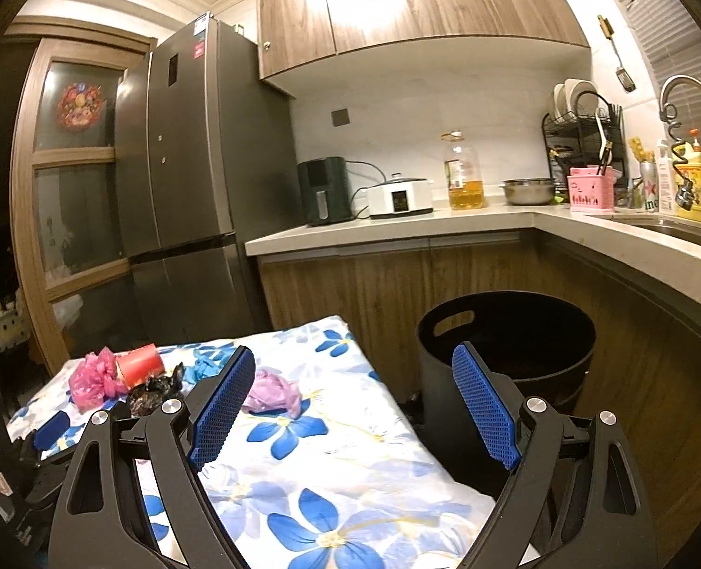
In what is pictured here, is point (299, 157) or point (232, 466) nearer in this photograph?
point (232, 466)

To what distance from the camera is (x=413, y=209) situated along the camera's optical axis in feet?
3.444

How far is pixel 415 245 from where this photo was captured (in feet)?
2.813

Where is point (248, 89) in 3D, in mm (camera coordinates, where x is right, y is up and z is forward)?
(-446, 837, 954)

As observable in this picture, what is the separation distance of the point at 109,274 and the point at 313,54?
139.1 cm

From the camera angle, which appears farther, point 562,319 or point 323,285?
point 323,285

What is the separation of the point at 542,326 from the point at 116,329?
5.544ft

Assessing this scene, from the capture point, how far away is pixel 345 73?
109.7 centimetres

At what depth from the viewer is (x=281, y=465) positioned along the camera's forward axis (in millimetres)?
232

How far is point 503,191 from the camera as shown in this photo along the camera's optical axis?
1.194 metres

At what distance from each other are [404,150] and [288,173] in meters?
0.592

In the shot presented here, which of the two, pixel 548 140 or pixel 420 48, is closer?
pixel 420 48

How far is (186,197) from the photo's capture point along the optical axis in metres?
0.868

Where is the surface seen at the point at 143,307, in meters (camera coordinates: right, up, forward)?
(-1.035, -0.127, 1.142)

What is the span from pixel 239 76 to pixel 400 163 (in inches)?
34.20

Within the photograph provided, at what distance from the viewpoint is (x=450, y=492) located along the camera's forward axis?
0.184 meters

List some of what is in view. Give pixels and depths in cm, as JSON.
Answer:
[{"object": "black bin", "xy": [506, 350], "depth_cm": 39.6}, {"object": "tall grey fridge", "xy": [194, 163], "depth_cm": 81.9}, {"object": "wooden counter", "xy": [404, 231], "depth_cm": 84.0}]

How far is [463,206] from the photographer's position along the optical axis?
3.546 feet
